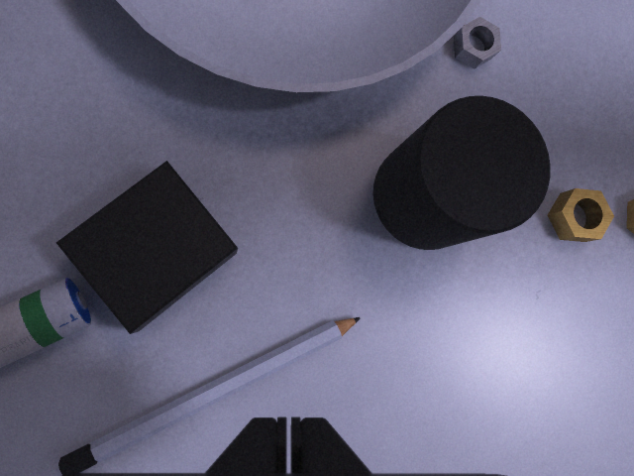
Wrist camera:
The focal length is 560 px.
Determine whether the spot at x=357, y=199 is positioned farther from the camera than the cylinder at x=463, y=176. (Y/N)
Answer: Y
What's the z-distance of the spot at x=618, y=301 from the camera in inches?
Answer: Roughly 9.1 in.
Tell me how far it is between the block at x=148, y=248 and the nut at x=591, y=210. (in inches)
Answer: My estimate is 6.8 in.
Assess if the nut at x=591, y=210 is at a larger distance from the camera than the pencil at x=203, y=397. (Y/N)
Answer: Y
